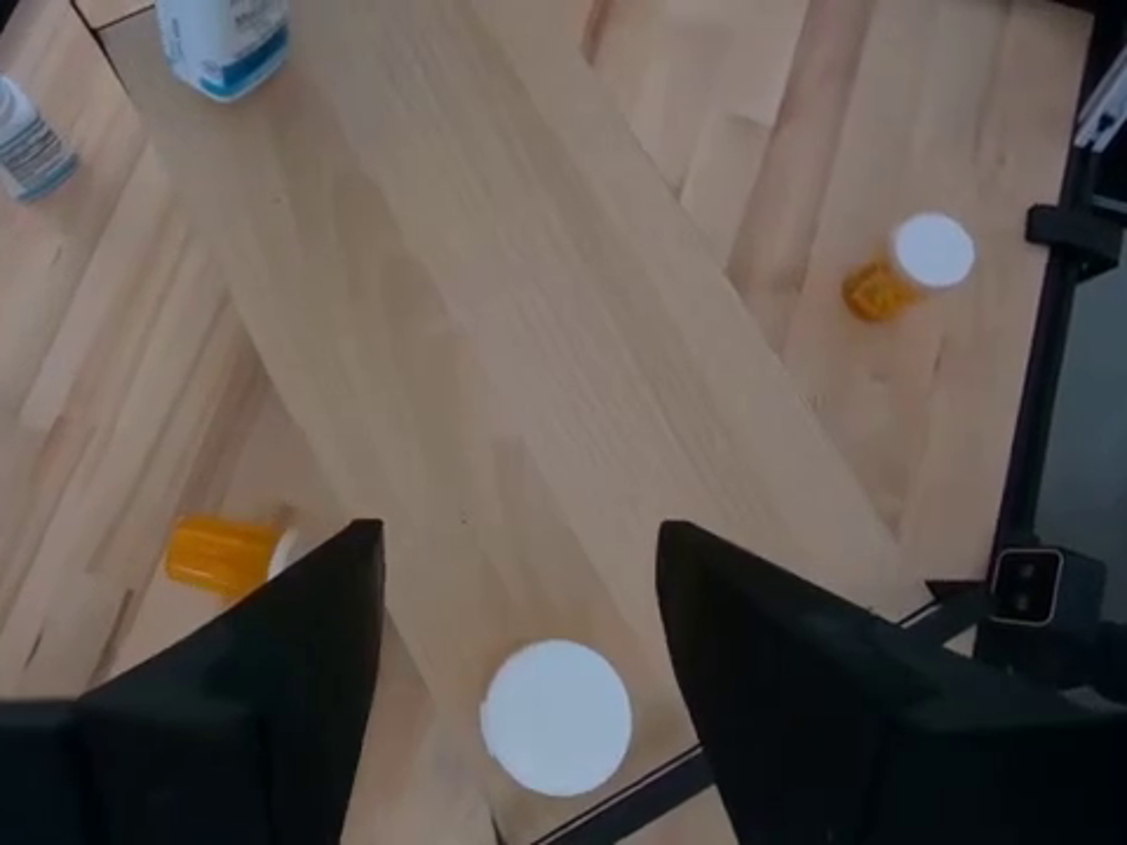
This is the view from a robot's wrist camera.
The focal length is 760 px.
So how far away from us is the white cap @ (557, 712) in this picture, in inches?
It's roughly 9.1 inches from the lens.

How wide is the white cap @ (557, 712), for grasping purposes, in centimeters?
The white cap @ (557, 712): about 4.6 centimeters.

